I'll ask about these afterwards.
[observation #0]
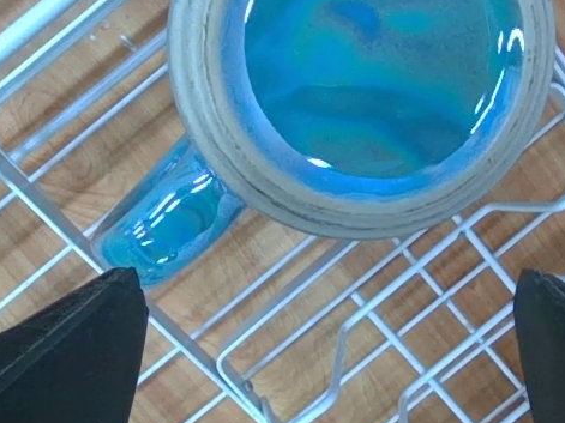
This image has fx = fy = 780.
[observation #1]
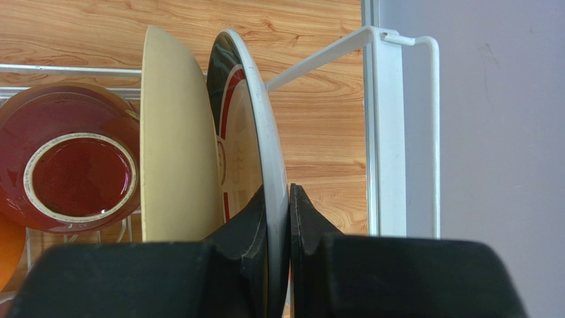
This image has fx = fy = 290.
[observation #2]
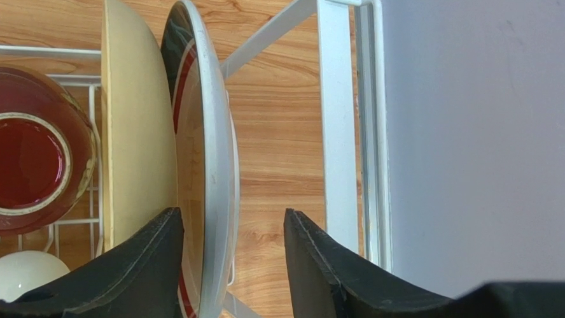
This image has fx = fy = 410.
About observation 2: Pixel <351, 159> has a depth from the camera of 161 millimeters.
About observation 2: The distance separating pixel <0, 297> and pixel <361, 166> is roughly 356 millimeters.
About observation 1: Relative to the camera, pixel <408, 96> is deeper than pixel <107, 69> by 116 millimeters.
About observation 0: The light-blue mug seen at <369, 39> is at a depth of 161 millimeters.
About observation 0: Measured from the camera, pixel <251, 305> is 334 millimeters away.
